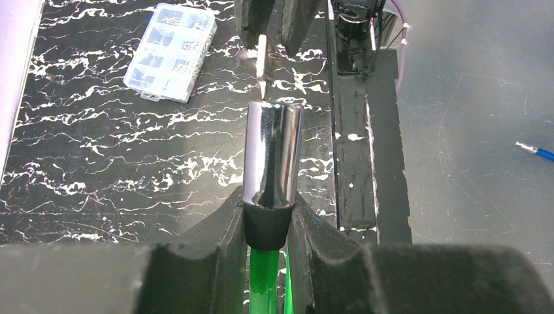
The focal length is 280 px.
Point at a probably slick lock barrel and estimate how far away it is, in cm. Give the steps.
Pixel: (274, 127)
Edges: (265, 250), (275, 102)
Size in pixels = √((275 - 265)² + (250 - 102)²) = 148 px
True size ≈ 5.6 cm
Distance = focal length × true size / size in pixels = 280 × 5.6 / 148 = 10.6 cm
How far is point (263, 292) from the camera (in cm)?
11.4
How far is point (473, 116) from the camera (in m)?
0.50
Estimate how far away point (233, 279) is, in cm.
9.0
